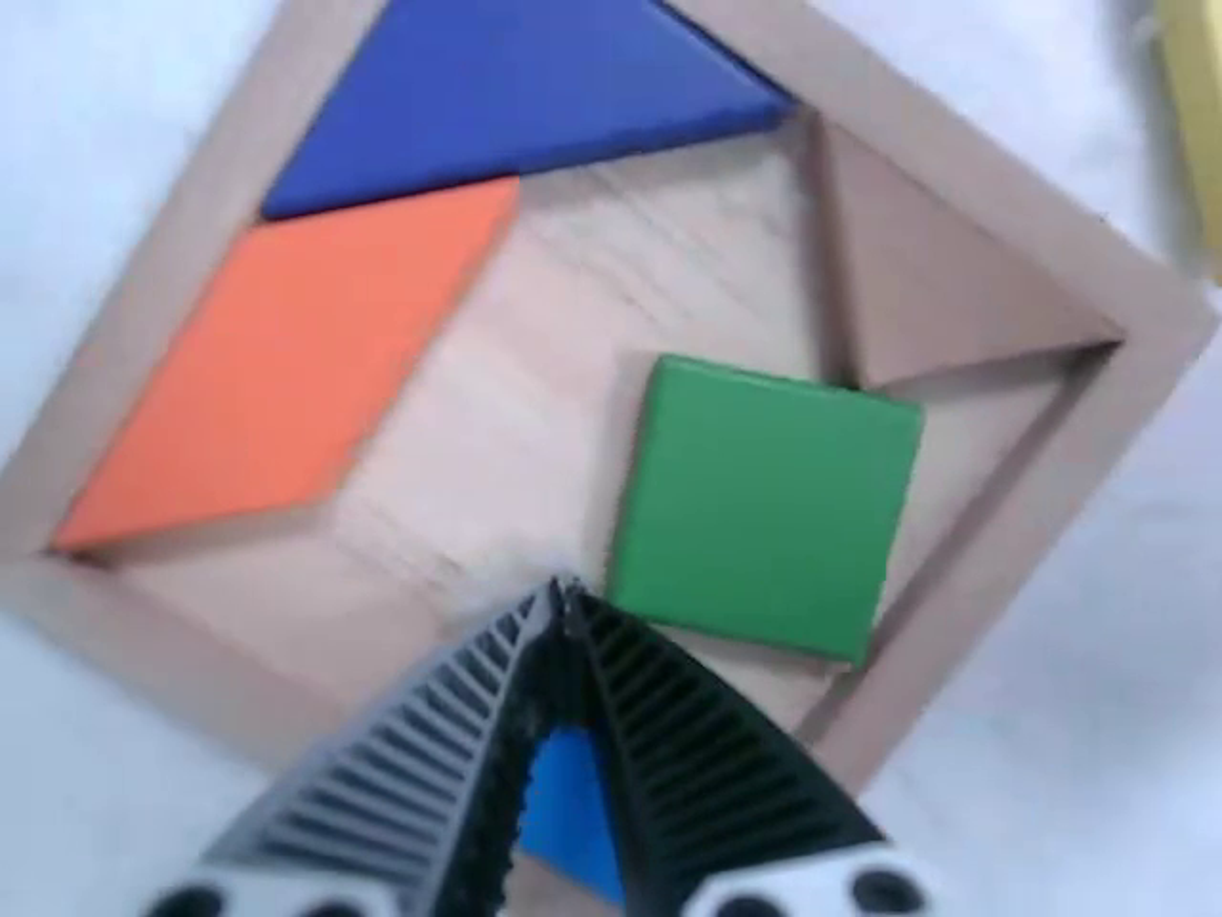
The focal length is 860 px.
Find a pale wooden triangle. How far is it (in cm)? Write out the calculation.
Pixel: (940, 297)
Opposite edges: (863, 384), (976, 223)
Apparent size = √((976 − 863)² + (384 − 223)²) = 197 px
Actual size ≈ 2.7 cm
Depth = focal length × actual size / apparent size = 860 × 2.7 / 197 = 11.8 cm
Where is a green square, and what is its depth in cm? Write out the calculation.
Pixel: (760, 507)
Opposite edges: (631, 480), (892, 536)
Apparent size = √((892 − 631)² + (536 − 480)²) = 267 px
Actual size ≈ 3.9 cm
Depth = focal length × actual size / apparent size = 860 × 3.9 / 267 = 12.6 cm
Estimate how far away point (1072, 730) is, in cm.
13.2
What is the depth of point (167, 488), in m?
0.126
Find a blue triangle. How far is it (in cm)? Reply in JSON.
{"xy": [461, 90], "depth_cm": 11.9}
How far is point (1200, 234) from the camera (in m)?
0.123
